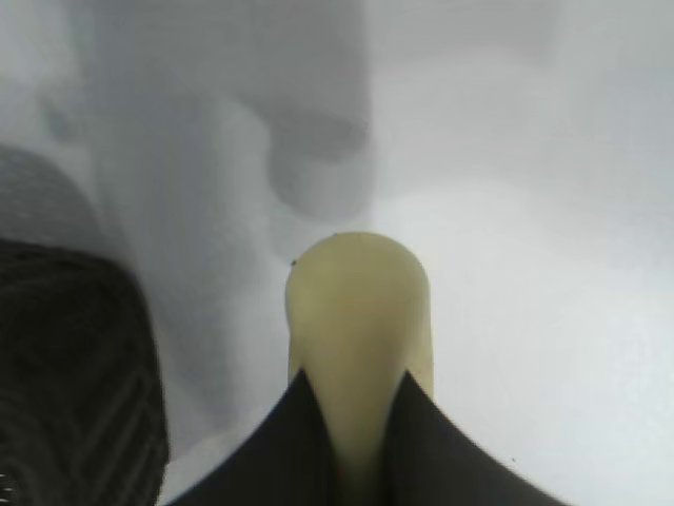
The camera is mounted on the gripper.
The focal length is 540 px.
Can you tell if pixel <450, 53> is more than 10 centimeters away from the camera? Answer yes or no.
yes
distance from pixel <253, 187> to pixel <397, 412> in centimeters?
approx. 15 centimeters
What is the true 3D distance from pixel <606, 322> to pixel <450, 53> in centimeters?
approx. 11 centimeters
Which one is closer to the lens, pixel <59, 270> or pixel <632, 221>, in this image?
pixel <632, 221>
Depth of pixel <397, 412> from the viewer in centimeters?
approx. 9 centimeters
Pixel <59, 270> and pixel <248, 218>: distance in centimeters?
approx. 8 centimeters
what is distance of pixel <253, 187> to the camera
Give it in centimeters.
approx. 22 centimeters
